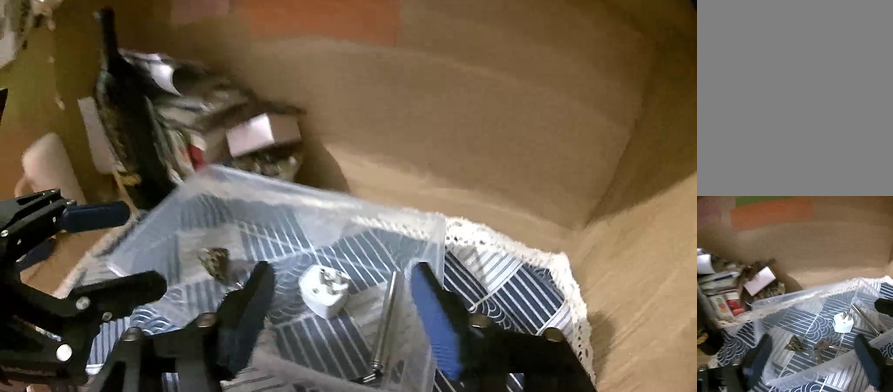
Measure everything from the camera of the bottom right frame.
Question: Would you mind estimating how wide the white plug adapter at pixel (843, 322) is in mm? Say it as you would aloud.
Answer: Forty millimetres.

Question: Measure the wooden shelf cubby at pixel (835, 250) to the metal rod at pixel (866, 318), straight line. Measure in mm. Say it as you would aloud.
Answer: Two hundred sixteen millimetres.

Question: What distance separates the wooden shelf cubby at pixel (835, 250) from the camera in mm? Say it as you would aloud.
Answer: Three hundred sixty millimetres.

